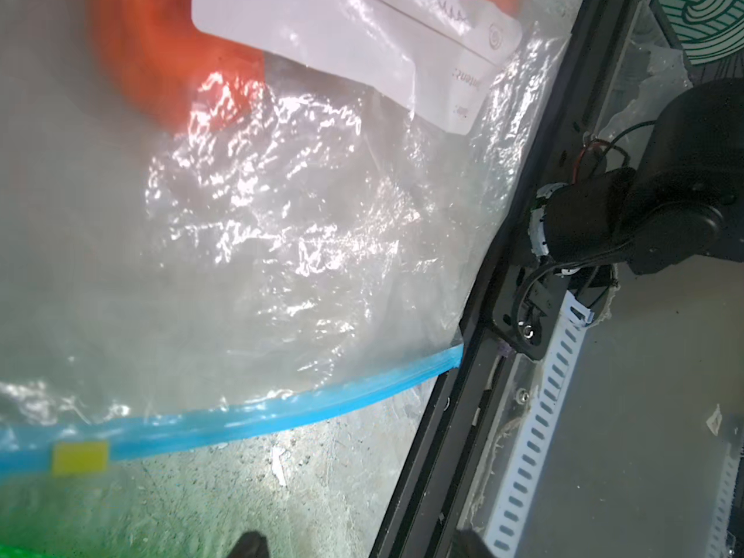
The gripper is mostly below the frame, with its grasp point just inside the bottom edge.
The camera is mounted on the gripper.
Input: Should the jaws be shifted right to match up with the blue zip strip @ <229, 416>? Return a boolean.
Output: false
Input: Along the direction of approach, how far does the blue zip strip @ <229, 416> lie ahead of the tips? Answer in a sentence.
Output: Looking down the gripper's axis, the fingertips are behind the blue zip strip @ <229, 416> by 10.4 cm.
